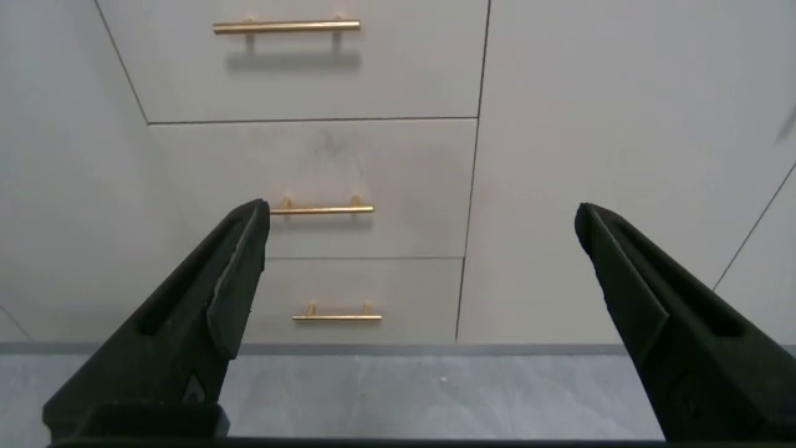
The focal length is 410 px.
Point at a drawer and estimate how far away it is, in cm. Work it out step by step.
Position in the image: (396, 69)
Opposite edges: (123, 60), (481, 60)
Span in the image = 481 - 123 = 358 px
True span: about 41.5 cm
Distance = focal length * true span / span in the image = 410 * 41.5 / 358 = 47.5 cm
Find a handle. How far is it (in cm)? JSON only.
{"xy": [305, 317], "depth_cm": 73.8}
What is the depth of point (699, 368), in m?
0.073
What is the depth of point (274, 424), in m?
0.726
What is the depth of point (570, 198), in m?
0.586
